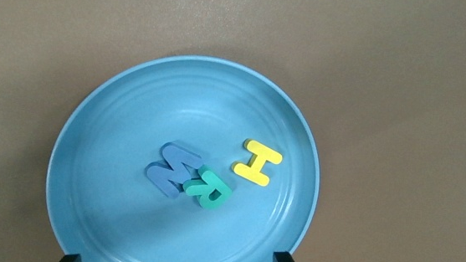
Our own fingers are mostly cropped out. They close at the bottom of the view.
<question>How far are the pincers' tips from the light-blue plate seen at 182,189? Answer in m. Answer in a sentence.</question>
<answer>The Euclidean distance from the gripper fingertips to the light-blue plate seen at 182,189 is 0.092 meters.</answer>
